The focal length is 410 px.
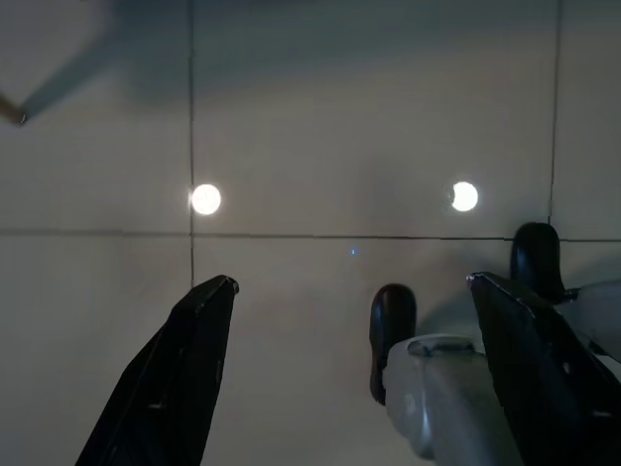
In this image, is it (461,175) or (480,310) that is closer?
(480,310)

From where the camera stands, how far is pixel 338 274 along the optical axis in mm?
653

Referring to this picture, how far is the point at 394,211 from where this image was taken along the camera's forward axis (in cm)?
64.2

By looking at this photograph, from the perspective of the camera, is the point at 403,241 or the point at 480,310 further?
the point at 403,241

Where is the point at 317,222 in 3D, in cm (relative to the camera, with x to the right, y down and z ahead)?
(1.3, -1.8, 65.0)

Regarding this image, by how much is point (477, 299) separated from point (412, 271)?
552 mm

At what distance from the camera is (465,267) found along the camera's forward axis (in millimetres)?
642

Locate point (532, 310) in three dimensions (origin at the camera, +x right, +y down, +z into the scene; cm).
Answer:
(4.6, 1.6, 8.1)

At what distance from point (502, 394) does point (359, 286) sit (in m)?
0.563

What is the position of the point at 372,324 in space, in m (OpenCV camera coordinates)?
(0.101, 0.147, 0.646)

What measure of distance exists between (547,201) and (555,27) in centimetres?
27.8

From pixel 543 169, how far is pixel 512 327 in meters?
0.644

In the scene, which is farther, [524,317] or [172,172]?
[172,172]

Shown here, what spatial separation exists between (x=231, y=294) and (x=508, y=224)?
626mm

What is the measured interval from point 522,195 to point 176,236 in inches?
22.27

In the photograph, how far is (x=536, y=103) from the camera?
62.6 centimetres

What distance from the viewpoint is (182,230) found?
2.188 ft

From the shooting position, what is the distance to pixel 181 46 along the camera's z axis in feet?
2.178

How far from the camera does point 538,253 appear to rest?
610mm

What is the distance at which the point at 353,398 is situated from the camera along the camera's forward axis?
2.186 ft

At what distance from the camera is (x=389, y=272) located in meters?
0.648
